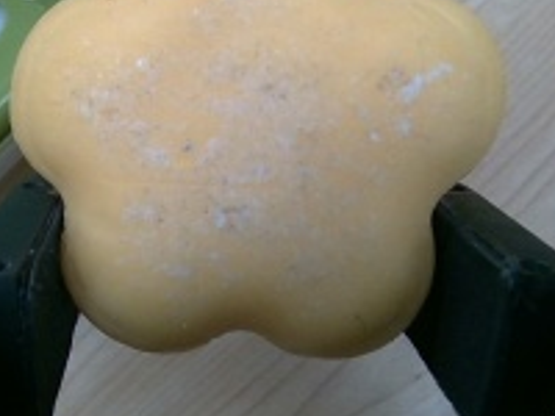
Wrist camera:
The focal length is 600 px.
Between point column 525, row 151 and point column 428, row 92, the object deeper in the scene is point column 525, row 151.
Relative to the camera, point column 287, row 359 sits at a depth of 160 millimeters.
Point column 334, row 12 appears at a camera distance of 74 millimeters.
Judging by eye, point column 434, row 184 is 81 millimeters from the camera.
Point column 195, row 250 has a depth from the camera of 76 millimeters.
A straight line from point column 334, row 12 to point column 525, row 151 would be 101 millimeters long.
